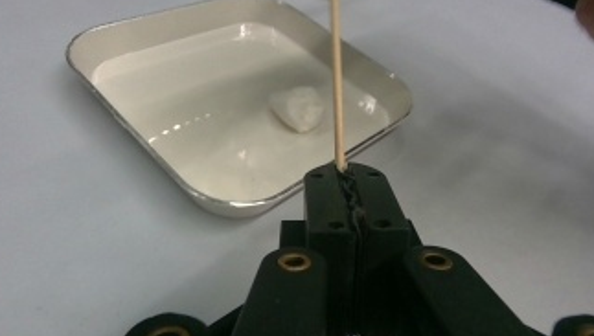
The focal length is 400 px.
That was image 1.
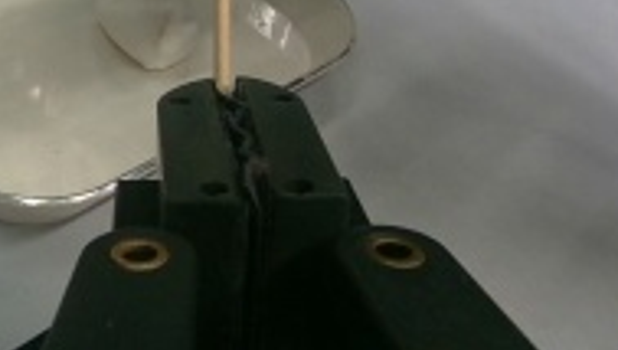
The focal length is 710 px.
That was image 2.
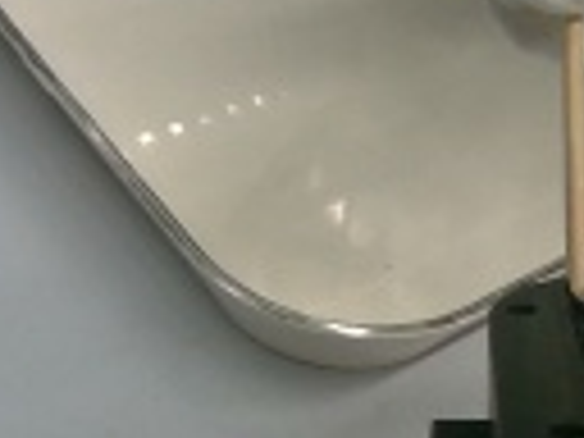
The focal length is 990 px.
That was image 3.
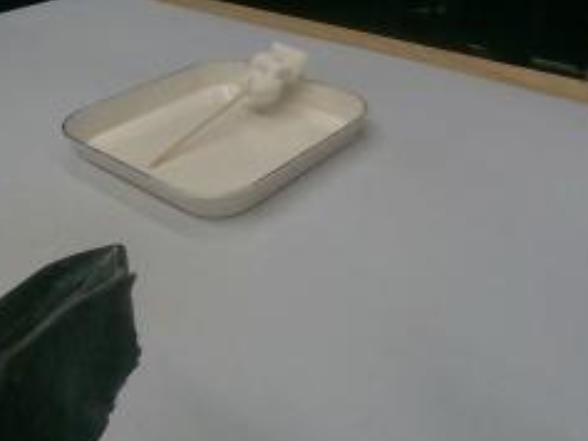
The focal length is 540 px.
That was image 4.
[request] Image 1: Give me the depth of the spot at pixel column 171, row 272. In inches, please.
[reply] 6.2in
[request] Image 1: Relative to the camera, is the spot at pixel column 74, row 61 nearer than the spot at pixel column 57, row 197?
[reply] nope
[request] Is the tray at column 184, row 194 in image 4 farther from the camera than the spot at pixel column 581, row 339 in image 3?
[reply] yep
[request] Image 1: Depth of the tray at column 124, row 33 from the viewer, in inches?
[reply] 9.3in
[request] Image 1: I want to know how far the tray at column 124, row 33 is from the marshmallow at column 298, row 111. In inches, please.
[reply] 4.4in
